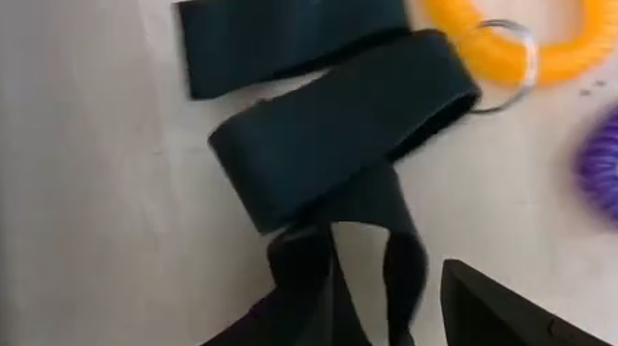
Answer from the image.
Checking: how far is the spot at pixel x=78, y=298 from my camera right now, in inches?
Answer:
It's about 4.4 inches away.
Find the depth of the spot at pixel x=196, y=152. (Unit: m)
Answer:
0.117 meters or so.
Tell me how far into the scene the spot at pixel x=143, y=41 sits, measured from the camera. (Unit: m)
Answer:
It's roughly 0.120 meters from the lens.
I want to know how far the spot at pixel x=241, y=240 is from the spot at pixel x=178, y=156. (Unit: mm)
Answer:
That's roughly 27 millimeters.
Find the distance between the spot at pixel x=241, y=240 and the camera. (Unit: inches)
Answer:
Looks like 4.6 inches.
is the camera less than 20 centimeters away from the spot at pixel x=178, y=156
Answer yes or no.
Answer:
Yes
